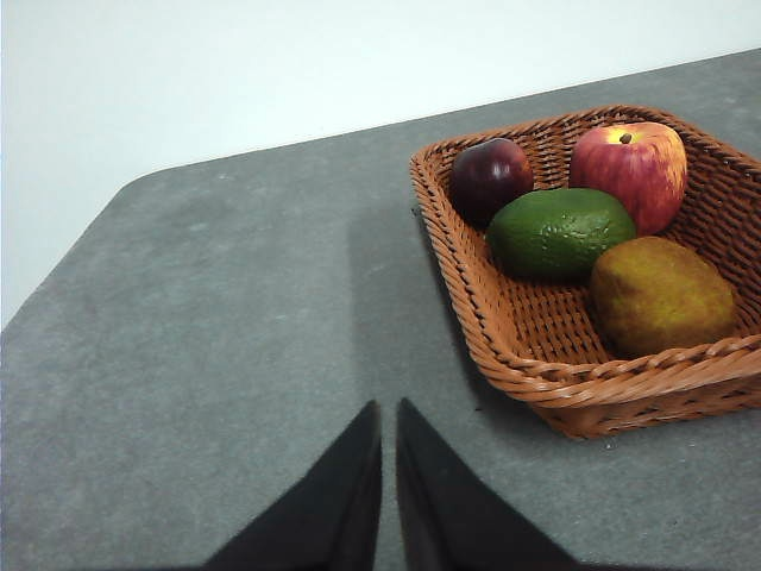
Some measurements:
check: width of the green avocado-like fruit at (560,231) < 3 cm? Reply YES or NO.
NO
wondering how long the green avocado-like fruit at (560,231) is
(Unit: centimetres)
Around 8.6 cm
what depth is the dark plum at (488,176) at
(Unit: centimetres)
Around 38.0 cm
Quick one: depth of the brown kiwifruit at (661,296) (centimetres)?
Around 24.6 cm
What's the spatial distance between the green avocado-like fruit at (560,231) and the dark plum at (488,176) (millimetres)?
Around 90 mm
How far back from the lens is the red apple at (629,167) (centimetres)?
Around 32.7 cm
